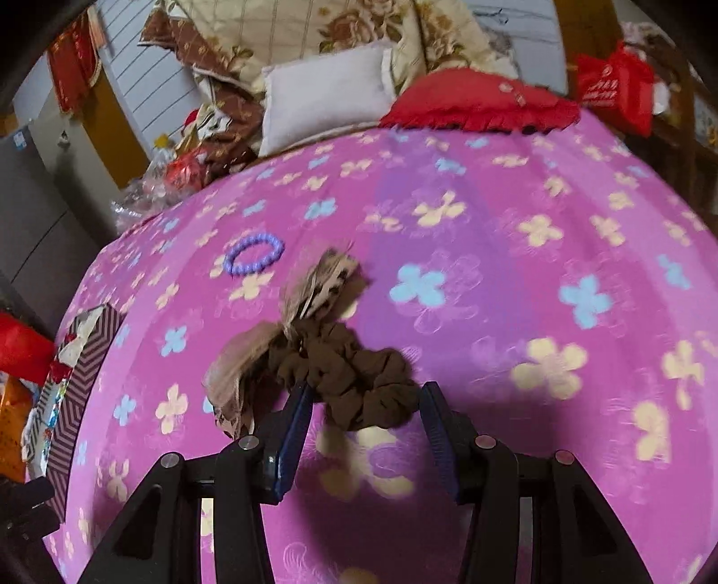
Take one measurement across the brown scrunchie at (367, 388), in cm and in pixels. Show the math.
True size ≈ 7.0 cm
Edge pixels: (297, 337), (409, 418)
Size in the image = √((409 − 297)² + (418 − 337)²) = 138 px
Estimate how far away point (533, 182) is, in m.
0.217
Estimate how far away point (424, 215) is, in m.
0.222
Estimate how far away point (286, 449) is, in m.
0.076
